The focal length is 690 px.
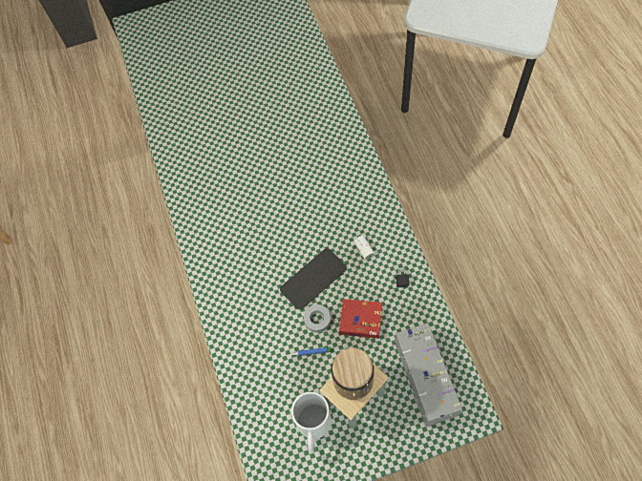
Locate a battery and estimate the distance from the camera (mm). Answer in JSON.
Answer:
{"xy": [364, 247], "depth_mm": 1575}

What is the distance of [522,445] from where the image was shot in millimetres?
2016

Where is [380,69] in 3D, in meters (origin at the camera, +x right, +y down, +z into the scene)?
(0.228, -0.654, 2.625)

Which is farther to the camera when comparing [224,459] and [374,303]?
[224,459]

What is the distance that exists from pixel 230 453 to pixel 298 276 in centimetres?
76.7

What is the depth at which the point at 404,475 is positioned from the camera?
200.2cm

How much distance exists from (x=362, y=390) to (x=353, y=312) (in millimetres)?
267

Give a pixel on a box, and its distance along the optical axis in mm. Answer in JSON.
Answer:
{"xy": [360, 318], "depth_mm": 1502}

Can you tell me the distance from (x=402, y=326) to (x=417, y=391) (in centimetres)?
17.4

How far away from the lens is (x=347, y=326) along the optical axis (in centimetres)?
149.6

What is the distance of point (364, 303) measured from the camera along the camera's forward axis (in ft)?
4.972

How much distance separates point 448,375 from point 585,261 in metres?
1.064

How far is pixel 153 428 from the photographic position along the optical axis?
82.85 inches

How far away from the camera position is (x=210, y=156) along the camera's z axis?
173.4cm

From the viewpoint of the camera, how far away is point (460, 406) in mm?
1371

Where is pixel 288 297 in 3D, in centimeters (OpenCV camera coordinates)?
(-7.2, 12.8, 155.4)

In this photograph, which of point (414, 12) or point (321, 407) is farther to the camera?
point (414, 12)

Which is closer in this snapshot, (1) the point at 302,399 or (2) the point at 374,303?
(1) the point at 302,399

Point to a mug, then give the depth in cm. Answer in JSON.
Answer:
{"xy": [311, 416], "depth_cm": 144.3}

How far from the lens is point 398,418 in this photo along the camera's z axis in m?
1.434
